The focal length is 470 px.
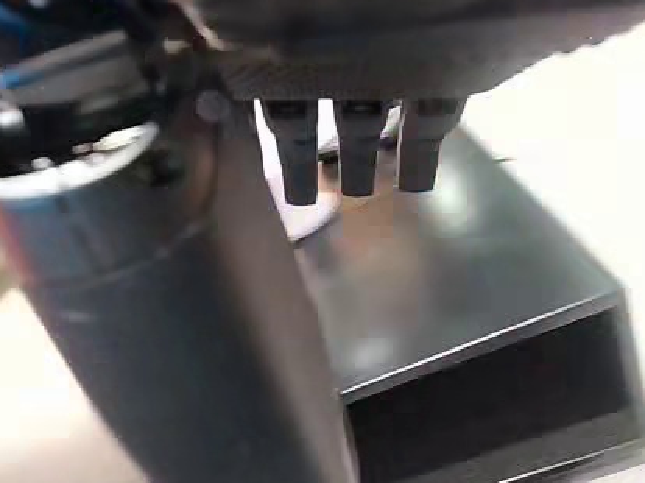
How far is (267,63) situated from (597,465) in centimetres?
49.5

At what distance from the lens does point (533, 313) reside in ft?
1.264

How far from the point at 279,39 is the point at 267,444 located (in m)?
0.057

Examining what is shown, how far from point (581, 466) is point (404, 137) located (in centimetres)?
42.9

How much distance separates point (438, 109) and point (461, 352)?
31.7cm

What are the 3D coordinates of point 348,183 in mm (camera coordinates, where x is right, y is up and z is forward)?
(8, 19, 152)

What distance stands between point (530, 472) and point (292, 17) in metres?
0.497

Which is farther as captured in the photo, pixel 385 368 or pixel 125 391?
pixel 385 368

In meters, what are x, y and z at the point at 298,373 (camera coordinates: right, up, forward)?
(-0.004, -0.020, 0.072)

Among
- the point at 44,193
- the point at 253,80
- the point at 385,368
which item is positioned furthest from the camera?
the point at 385,368

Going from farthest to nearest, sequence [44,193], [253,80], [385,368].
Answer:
1. [385,368]
2. [253,80]
3. [44,193]

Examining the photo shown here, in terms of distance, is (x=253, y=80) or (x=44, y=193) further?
(x=253, y=80)

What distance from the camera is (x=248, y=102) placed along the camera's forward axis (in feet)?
0.230

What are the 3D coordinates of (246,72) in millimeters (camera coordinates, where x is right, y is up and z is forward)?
(-11, 25, 69)

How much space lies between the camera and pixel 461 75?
66mm

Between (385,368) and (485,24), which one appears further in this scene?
(385,368)

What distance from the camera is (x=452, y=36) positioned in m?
0.054

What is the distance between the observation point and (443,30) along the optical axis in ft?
0.172

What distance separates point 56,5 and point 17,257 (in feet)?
0.091

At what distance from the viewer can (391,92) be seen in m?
0.076

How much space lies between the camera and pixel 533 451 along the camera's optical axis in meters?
0.434

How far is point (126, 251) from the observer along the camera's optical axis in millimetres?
51

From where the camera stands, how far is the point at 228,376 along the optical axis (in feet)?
0.208
